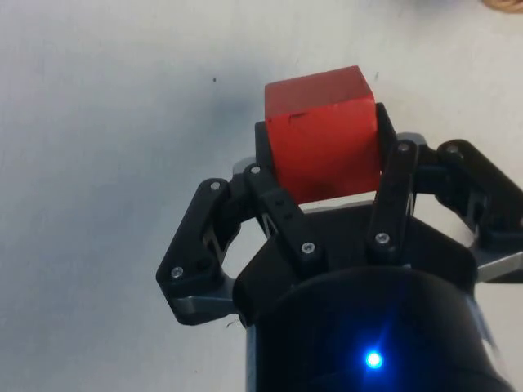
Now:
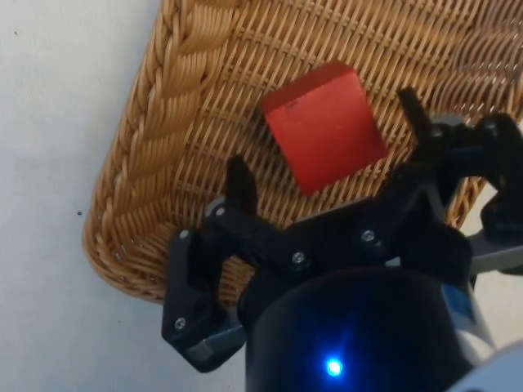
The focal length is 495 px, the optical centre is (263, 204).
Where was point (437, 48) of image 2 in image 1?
out of view
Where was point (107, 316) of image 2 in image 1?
out of view
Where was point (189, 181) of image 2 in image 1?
out of view
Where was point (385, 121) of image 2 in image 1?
out of view
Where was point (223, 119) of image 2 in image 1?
out of view
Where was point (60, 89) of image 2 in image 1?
out of view
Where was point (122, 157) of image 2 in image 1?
out of view
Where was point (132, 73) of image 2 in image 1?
out of view
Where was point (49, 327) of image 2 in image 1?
out of view
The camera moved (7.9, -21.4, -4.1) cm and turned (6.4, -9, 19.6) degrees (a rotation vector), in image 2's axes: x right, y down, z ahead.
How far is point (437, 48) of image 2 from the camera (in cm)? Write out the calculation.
Same point in image 1: out of view, so can't triangulate
Depth by eye ≈ 29.7 cm
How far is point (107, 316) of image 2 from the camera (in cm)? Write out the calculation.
Same point in image 1: out of view, so can't triangulate
Depth by eye ≈ 36.2 cm
